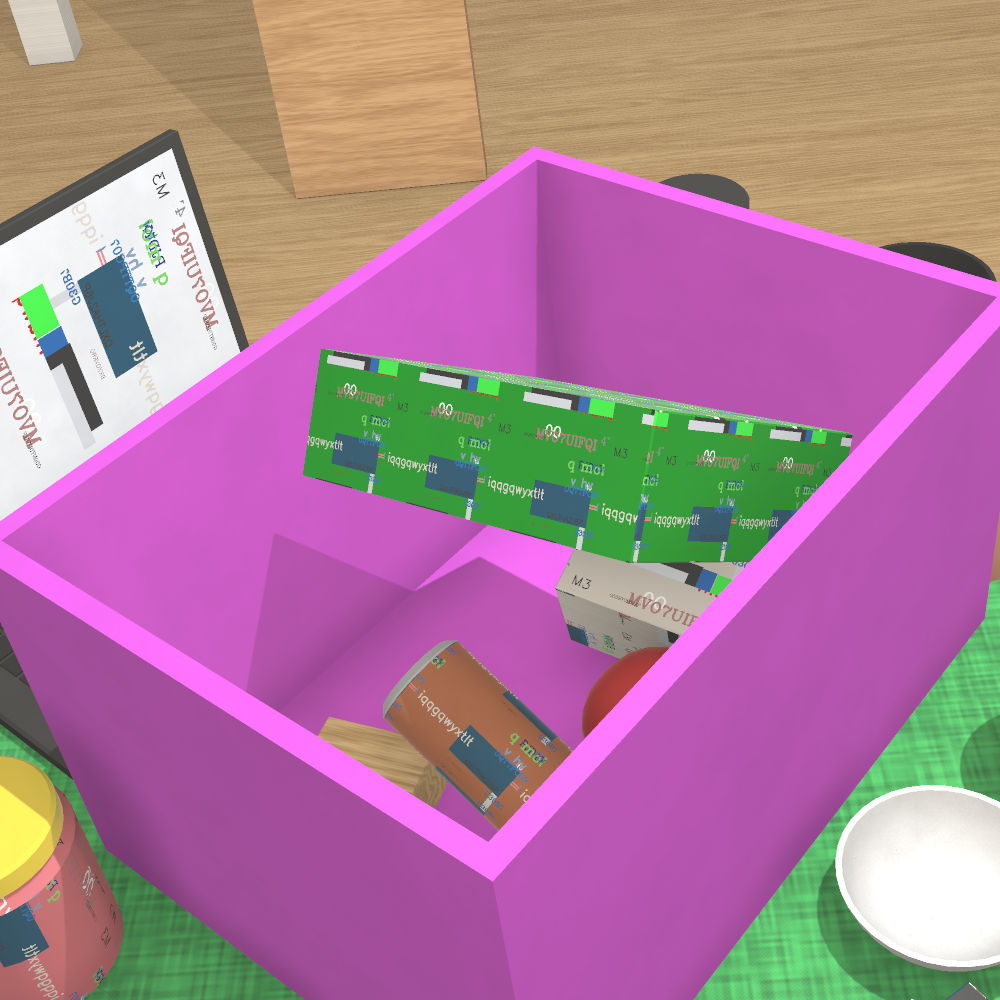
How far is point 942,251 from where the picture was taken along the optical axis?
37.39 inches

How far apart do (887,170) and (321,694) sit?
2.35m

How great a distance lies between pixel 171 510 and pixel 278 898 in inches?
7.67

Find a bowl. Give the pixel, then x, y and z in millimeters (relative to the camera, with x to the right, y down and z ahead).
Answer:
[926, 875], at (206, 181, 735)

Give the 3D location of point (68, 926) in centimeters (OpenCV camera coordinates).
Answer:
(-20.0, 19.7, 70.5)

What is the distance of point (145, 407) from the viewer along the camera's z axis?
1032 mm

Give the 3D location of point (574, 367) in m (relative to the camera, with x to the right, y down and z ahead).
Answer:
(0.047, -0.083, 0.951)

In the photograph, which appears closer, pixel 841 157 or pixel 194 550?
pixel 194 550

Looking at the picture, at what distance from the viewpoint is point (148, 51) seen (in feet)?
12.26

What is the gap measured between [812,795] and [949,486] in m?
0.16

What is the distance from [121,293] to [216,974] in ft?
1.49

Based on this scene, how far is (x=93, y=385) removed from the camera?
99.5 cm

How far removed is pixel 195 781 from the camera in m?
0.64

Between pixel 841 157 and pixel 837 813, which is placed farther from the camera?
pixel 841 157

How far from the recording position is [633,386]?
0.93m

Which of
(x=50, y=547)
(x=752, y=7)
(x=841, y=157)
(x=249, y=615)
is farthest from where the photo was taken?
(x=752, y=7)

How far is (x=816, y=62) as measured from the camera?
3.30 meters

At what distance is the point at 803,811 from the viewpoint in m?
0.73
